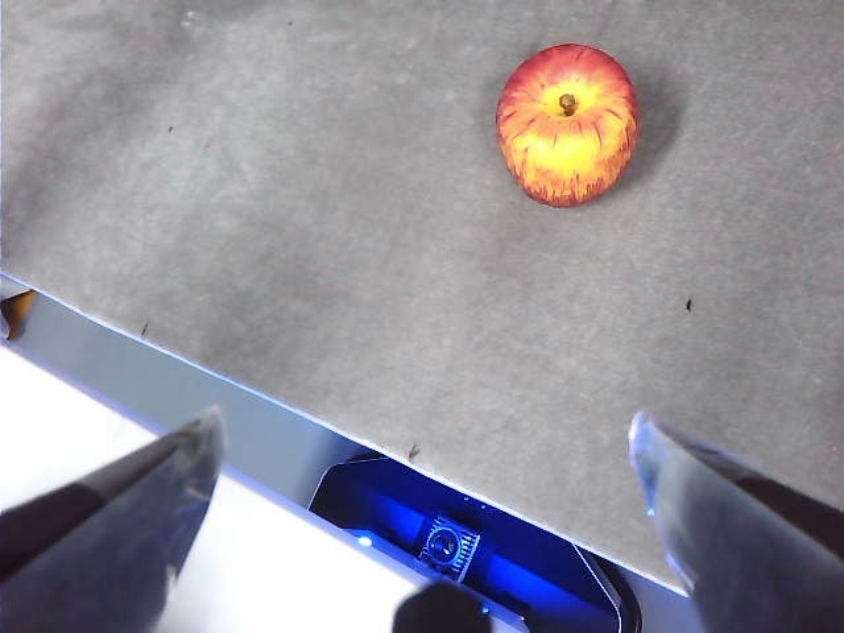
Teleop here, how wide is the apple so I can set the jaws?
Just about 2.6 inches.
